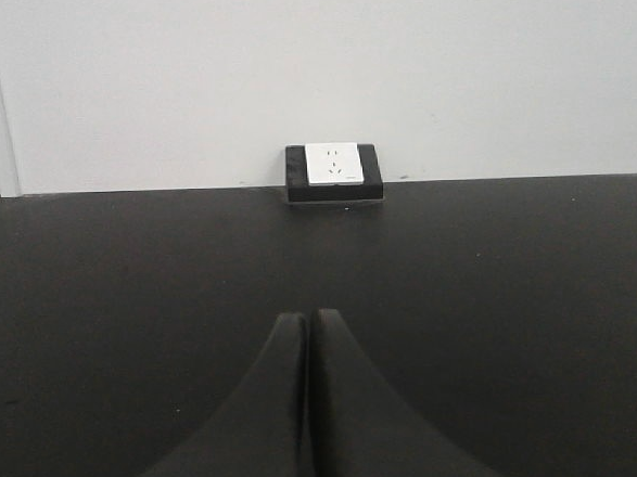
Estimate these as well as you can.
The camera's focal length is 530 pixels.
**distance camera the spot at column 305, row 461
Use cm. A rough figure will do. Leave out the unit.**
34

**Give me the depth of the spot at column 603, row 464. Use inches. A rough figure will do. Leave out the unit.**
13

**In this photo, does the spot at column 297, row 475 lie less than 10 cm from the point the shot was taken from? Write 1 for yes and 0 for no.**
1

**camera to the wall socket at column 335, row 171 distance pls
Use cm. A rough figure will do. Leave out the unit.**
82

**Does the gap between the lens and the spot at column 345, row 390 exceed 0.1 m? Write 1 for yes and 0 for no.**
0

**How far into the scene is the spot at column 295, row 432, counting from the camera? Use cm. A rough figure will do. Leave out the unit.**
8

